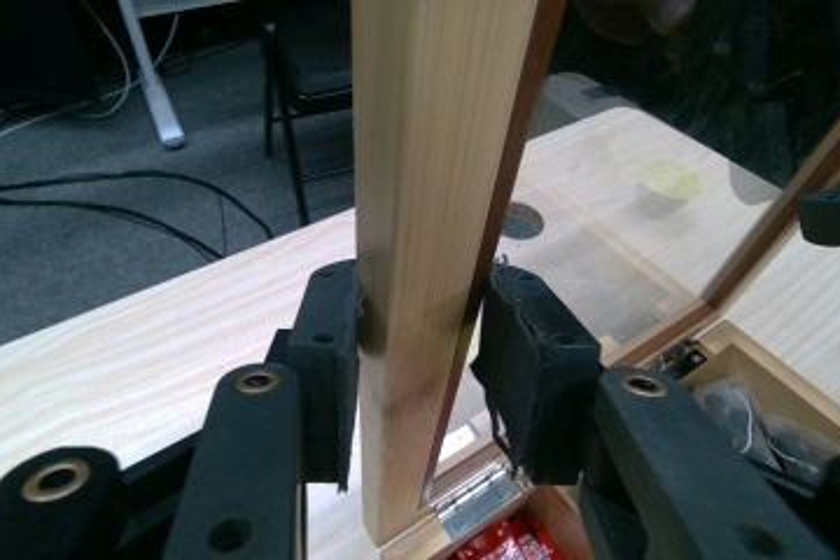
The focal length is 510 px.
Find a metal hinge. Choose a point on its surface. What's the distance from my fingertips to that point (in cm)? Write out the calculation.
Where the fingertips would meet: at (423, 313), depth ~ 11.4 cm
Metal hinge: at (484, 495), depth ~ 21.7 cm
Ahead = object depth - fingertip depth = 21.7 - 11.4 = 10.3 cm
Right of the fingertips ~ 3.5 cm
Down from the fingertips ~ 8.5 cm
Total distance = sqrt(ahead**2 + right**2 + down**2) = sqrt(10.3**2 + 3.5**2 + 8.5**2) = 13.8 cm
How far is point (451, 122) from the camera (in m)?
0.07
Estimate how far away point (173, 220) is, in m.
1.35
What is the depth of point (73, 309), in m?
1.16
